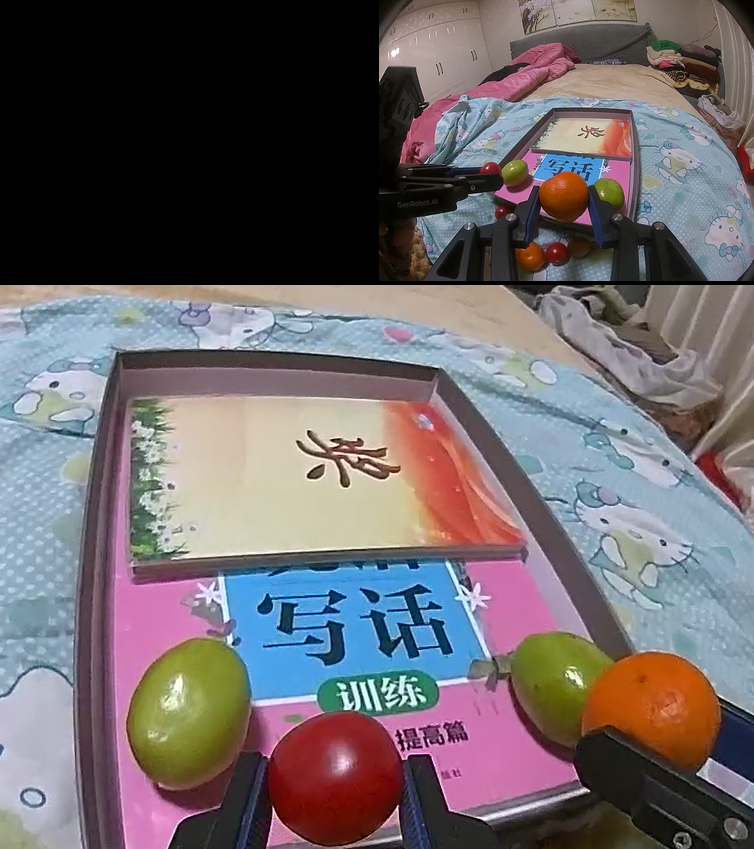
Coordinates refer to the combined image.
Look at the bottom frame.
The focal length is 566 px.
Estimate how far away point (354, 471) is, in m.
0.298
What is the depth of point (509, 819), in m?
0.176
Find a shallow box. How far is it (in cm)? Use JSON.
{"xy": [94, 640], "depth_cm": 20.1}
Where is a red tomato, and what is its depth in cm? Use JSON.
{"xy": [335, 777], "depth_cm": 10.6}
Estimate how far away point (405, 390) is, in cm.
36.8
